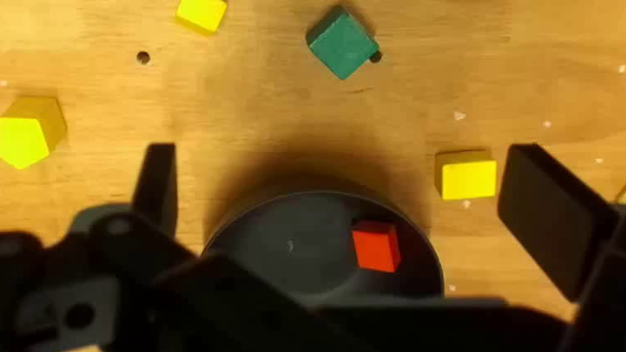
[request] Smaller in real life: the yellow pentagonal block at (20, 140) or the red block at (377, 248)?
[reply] The red block.
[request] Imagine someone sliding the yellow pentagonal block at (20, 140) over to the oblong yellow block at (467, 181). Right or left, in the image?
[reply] Right.
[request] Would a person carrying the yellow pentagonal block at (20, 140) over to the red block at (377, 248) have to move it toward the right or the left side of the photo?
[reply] Right.
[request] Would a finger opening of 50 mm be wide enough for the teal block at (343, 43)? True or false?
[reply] True.
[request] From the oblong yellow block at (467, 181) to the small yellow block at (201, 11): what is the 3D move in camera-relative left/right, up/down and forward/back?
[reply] Left by 184 mm / up by 113 mm / back by 39 mm.
